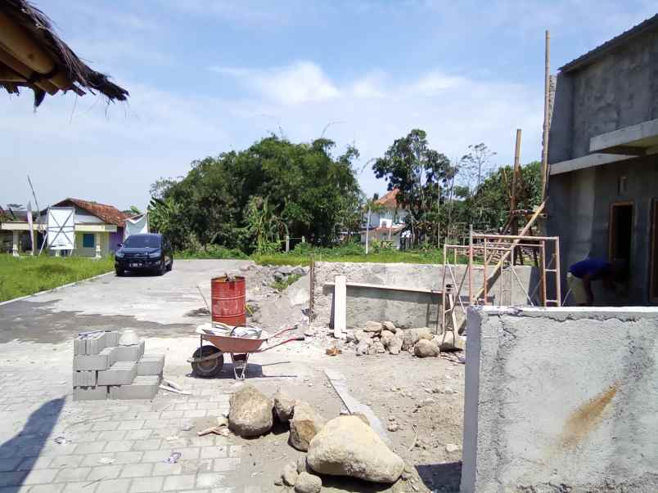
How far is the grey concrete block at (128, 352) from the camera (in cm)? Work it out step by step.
Opposite edges: (113, 353), (144, 349)
Real size ≈ 37.2 cm
Size in the image = √((144 - 113)² + (353 - 349)²) = 31 px
Focal length ≈ 510 px
Depth = focal length · real size / size in the image = 510 · 37.2 / 31 = 612.0 cm
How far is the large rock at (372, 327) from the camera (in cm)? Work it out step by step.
Opposite edges: (362, 327), (383, 328)
Real size ≈ 38.4 cm
Size in the image = √((383 - 362)² + (328 - 327)²) = 21 px
Depth = focal length · real size / size in the image = 510 · 38.4 / 21 = 932.6 cm
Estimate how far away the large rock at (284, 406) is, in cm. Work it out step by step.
Opposite edges: (284, 390), (284, 423)
Real size ≈ 31.6 cm
Size in the image = 423 - 390 = 33 px
Depth = focal length · real size / size in the image = 510 · 31.6 / 33 = 488.4 cm
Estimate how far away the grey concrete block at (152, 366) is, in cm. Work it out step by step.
Opposite edges: (137, 365), (164, 365)
Real size ≈ 32.3 cm
Size in the image = 164 - 137 = 27 px
Depth = focal length · real size / size in the image = 510 · 32.3 / 27 = 610.1 cm
